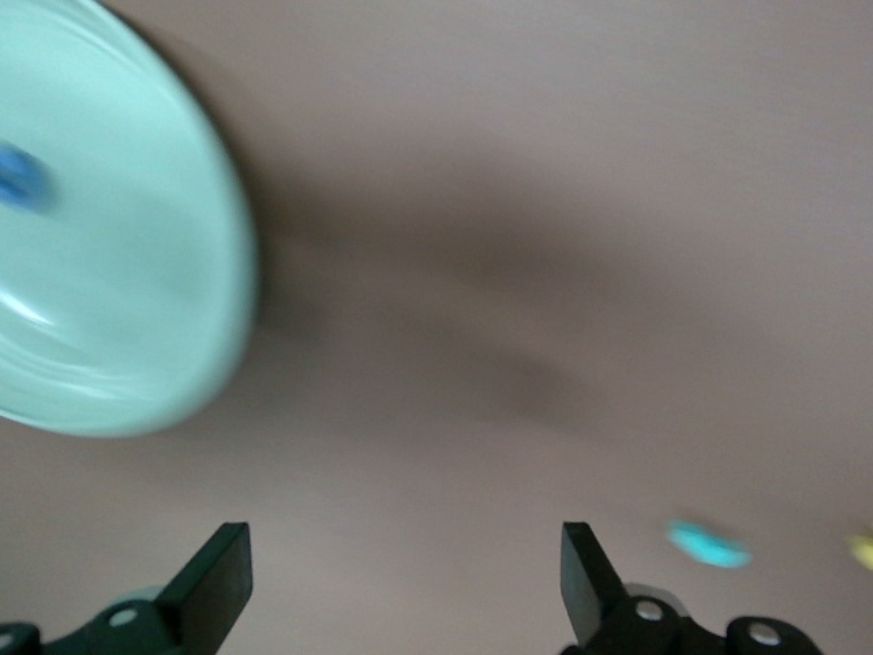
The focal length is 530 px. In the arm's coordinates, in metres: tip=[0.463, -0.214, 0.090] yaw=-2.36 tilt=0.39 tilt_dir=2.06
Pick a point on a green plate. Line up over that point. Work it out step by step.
Green plate: at (128, 259)
Going straight down, the gripper lands at: (441, 373)
Error right in the picture ≈ -0.142 m
Error up in the picture ≈ 0.055 m
Picture right, in the arm's axes = (cos(yaw), sin(yaw)) = (cos(-2.36), sin(-2.36)) = (-0.710, -0.704)
Picture up, in the arm's axes = (-sin(yaw), cos(yaw)) = (0.704, -0.710)
Move = error right × picture right + error up × picture up = -0.142 × (-0.710, -0.704) + 0.055 × (0.704, -0.710) = (0.140, 0.061) m
New position = tip + move = (0.463, -0.214) + (0.140, 0.061) = (0.603, -0.153) m
Distance to move = √(0.140² + 0.061²) = 0.153 m
Lined up before the move (within 0.02 m)? 0.153 ≥ 0.02, so no
